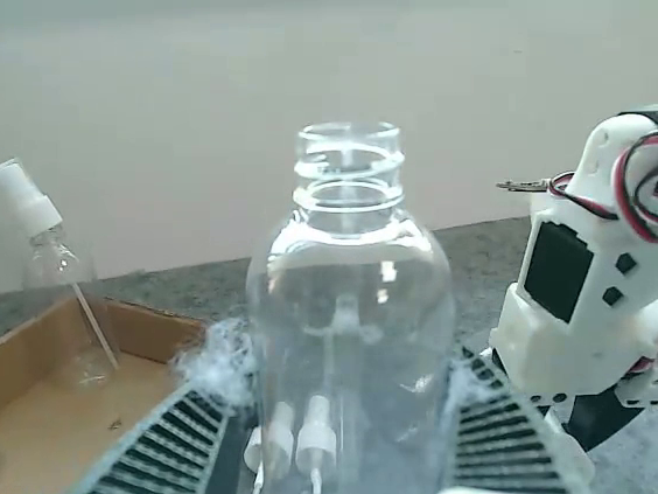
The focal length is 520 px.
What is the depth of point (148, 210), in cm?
44.7
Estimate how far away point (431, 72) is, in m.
0.438
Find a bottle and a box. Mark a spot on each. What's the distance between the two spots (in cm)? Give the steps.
Bottle: at (57, 277), depth ≈ 30.8 cm
Box: at (49, 429), depth ≈ 30.6 cm
Offset in the image plane ≈ 8.8 cm
Depth offset = 30.8 - 30.6 = 0.2 cm
Distance = √(offset in the image plane² + depth offset²) = √(8.8² + 0.2²) = 8.8 cm
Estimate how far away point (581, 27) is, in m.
0.442
